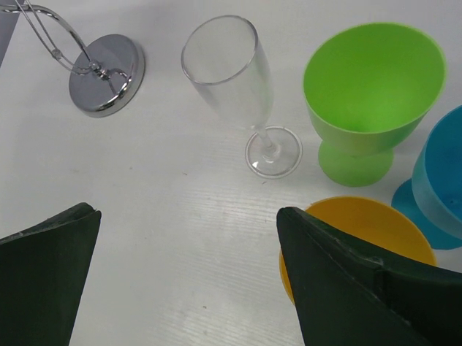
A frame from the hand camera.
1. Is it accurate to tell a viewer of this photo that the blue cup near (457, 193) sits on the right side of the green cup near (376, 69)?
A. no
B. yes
B. yes
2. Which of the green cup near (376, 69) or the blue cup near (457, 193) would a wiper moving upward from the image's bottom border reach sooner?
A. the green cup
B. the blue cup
B. the blue cup
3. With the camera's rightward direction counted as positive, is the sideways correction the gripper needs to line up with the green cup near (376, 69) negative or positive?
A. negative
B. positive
B. positive
